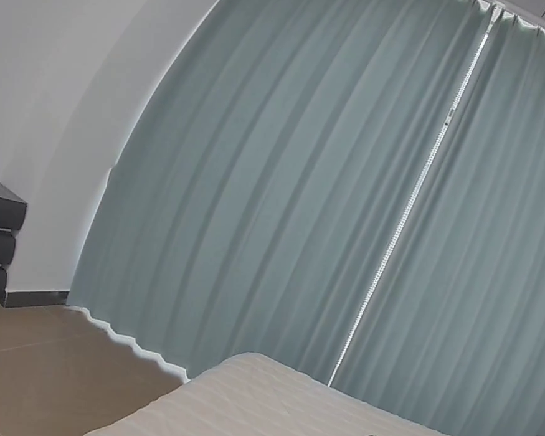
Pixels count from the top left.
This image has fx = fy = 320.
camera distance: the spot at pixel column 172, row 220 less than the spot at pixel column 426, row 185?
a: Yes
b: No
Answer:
b
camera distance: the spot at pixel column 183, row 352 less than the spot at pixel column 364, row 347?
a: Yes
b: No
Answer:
b
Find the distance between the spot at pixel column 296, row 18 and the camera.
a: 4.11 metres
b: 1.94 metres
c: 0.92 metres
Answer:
b
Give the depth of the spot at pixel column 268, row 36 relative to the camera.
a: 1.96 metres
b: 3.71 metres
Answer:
a
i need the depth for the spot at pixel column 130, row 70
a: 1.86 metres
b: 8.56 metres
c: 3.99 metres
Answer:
a
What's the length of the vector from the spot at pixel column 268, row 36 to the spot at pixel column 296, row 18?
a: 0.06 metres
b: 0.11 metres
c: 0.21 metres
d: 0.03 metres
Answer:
c
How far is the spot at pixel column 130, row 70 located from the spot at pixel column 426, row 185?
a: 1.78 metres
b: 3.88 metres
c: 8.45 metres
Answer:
a
